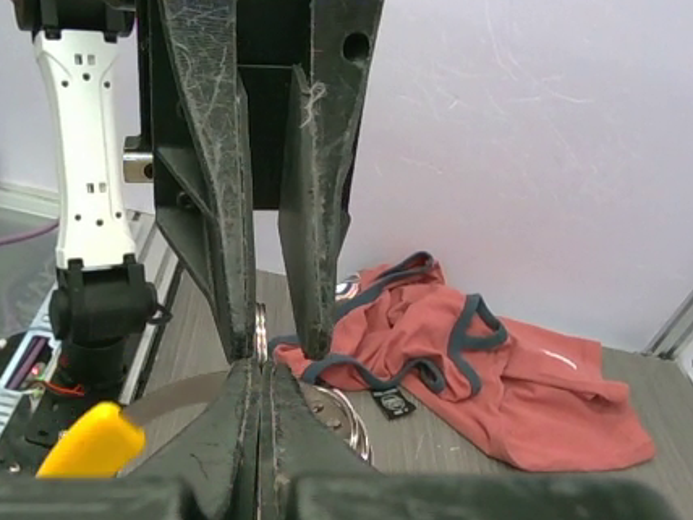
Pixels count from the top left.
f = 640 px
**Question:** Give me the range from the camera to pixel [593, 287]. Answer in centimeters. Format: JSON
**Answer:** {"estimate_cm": 93.7}

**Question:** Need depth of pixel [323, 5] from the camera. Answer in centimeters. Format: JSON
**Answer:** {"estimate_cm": 16.7}

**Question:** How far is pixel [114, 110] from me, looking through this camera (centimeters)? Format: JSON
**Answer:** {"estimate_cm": 52.3}

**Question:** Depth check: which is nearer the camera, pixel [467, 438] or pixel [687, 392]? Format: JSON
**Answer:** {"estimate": "pixel [467, 438]"}

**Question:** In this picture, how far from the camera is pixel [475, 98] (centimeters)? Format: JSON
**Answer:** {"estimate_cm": 78.7}

